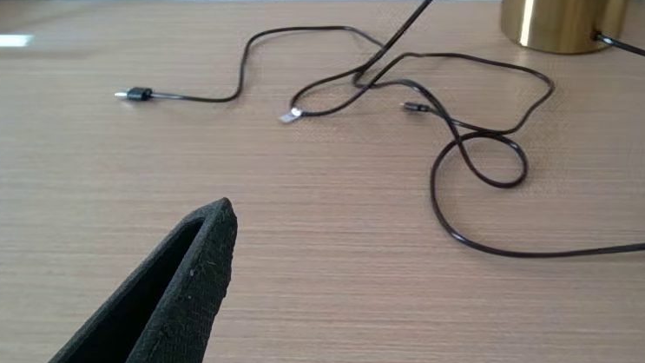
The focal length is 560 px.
> distance camera the spot at pixel (395, 341)
31.6 centimeters
> Which is nearest the camera out of the spot at pixel (411, 314) and the spot at pixel (262, 123)?
the spot at pixel (411, 314)
> Range to the spot at pixel (34, 297)?
37.6 centimeters
> Give me the range from the camera to the spot at pixel (410, 154).
44.0 centimeters
> Depth difference? the spot at pixel (186, 14) vs. the spot at pixel (401, 292).
31.6 centimeters
